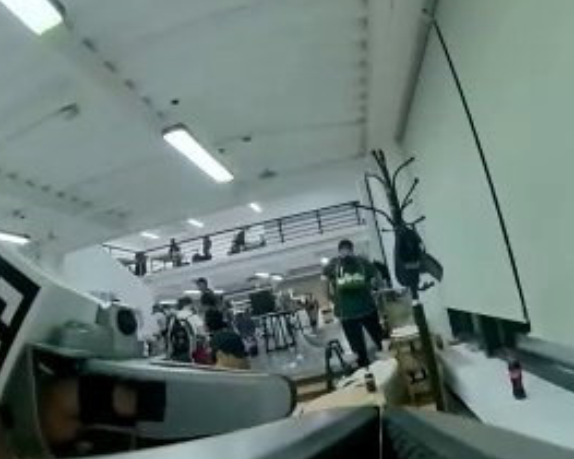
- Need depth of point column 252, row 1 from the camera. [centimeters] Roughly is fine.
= 193
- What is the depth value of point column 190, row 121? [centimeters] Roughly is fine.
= 314
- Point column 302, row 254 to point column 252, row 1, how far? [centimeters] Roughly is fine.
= 382
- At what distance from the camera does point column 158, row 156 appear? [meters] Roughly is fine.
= 3.61
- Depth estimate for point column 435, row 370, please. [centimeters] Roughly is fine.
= 136
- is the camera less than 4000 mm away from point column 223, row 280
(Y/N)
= N
